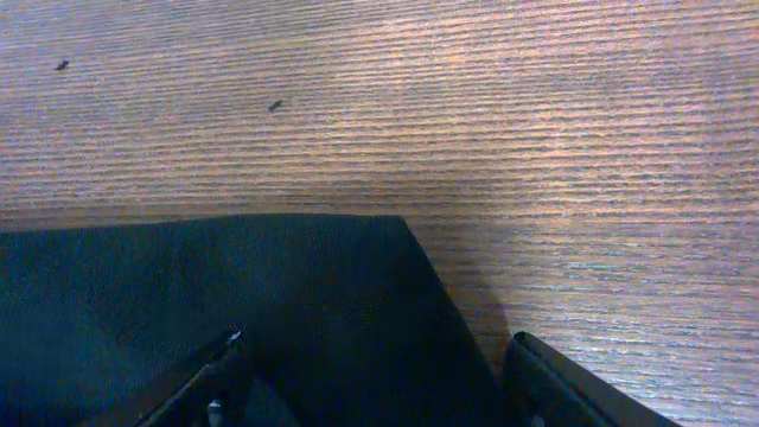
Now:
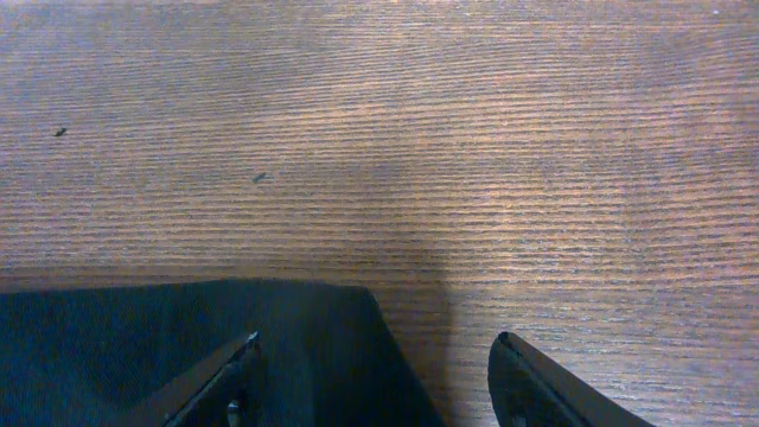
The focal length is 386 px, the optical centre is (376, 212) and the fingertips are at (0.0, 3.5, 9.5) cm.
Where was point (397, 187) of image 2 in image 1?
[431, 111]
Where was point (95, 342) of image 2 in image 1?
[103, 280]
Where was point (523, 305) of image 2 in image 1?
[579, 241]
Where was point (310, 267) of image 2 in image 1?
[333, 202]
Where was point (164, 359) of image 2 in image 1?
[177, 301]
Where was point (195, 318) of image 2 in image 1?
[206, 256]
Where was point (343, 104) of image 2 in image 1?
[367, 21]
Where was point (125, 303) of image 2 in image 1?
[134, 242]
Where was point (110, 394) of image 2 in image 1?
[123, 337]
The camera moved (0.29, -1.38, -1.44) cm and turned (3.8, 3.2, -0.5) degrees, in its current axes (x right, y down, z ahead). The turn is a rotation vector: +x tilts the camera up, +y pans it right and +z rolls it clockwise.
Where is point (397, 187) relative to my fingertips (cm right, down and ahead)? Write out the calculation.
Match in image 1: (431, 111)
Lens distortion: small
With the camera's turn undone = (431, 111) rotated by (-3.8, -3.2, 0.5) degrees = (409, 139)
Disparity in y = 139 - 187 = -48 px
Pixels from centre = 139 - 212 = -73 px
Depth = (focal length · move down - pixels from centre · move ahead) / disparity = (386 · (-1.38) - (-73) · (-1.44)) / (-48) = (-532.68 - 105.12) / (-48) = -637.8 / (-48) = 13.3 cm
Right of the camera = (x - centre x) · depth / focal length = (397 - 376) · 13.3 / 386 = 0.7 cm
Down from the camera = (y - centre y) · depth / focal length = (187 - 212) · 13.3 / 386 = -0.9 cm
From the fingertips = (right, down, depth) - fingertips = (0.7, -0.9, 13.3) - (0.0, 3.5, 9.5) = (0.7, -4.4, 3.8) cm
Would the fingertips close on that exact spot? no
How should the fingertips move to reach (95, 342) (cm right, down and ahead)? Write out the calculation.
Match in image 1: (103, 280)
Lens distortion: small
With the camera's turn undone = (103, 280) rotated by (-3.8, -3.2, 0.5) degrees = (64, 308)
Disparity in y = 308 - 342 = -34 px
Pixels from centre = 308 - 212 = 96 px
Depth = (focal length · move down - pixels from centre · move ahead) / disparity = (386 · (-1.38) - 96 · (-1.44)) / (-34) = (-532.68 - (-138.24)) / (-34) = -394.44 / (-34) = 11.6 cm
Right of the camera = (x - centre x) · depth / focal length = (95 - 376) · 11.6 / 386 = -8.4 cm
Down from the camera = (y - centre y) · depth / focal length = (342 - 212) · 11.6 / 386 = 3.9 cm
From the fingertips = (right, down, depth) - fingertips = (-8.4, 3.9, 11.6) - (0.0, 3.5, 9.5) = (-8.4, 0.4, 2.1) cm
Would the fingertips close on that exact spot? no
